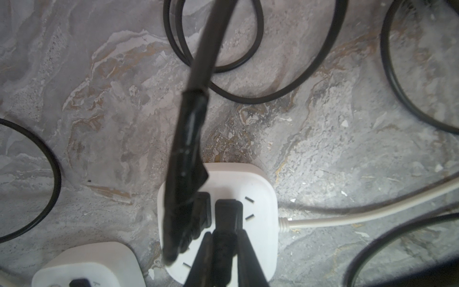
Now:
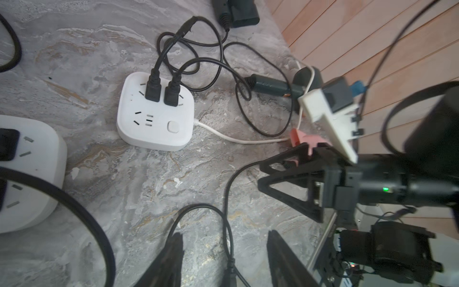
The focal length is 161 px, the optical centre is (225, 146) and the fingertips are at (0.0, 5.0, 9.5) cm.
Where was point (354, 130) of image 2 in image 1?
out of view
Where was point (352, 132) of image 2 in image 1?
out of view
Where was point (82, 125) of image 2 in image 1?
[136, 224]
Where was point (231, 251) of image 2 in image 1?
out of view
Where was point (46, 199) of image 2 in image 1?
out of view
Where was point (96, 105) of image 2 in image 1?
[138, 195]
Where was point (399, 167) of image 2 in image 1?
out of view
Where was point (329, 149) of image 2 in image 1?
out of view
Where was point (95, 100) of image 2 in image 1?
[134, 189]
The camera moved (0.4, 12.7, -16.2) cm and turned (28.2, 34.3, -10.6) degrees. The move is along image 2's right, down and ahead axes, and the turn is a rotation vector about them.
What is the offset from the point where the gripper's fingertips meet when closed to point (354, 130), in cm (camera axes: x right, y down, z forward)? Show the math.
Match in image 1: out of view, so can't triangulate
Depth by eye ≈ 17.8 cm
Right of the camera ≈ 14.4 cm
Down from the camera ≈ -1.7 cm
Offset = (right, down, depth) − fingertips = (14.4, -1.7, 17.8) − (0.0, 5.0, 9.5) = (14.4, -6.7, 8.3) cm
Between the fingers? no
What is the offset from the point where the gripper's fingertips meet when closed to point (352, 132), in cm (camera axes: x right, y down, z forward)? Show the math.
Match in image 1: out of view, so can't triangulate
Depth by eye ≈ 17.8 cm
Right of the camera = (x − centre x) × depth ÷ focal length = (352 − 225) × 17.8 ÷ 161 = 14.0 cm
Down from the camera = (y − centre y) × depth ÷ focal length = (132 − 146) × 17.8 ÷ 161 = -1.5 cm
Offset = (right, down, depth) − fingertips = (14.0, -1.5, 17.8) − (0.0, 5.0, 9.5) = (14.0, -6.5, 8.3) cm
Between the fingers? no
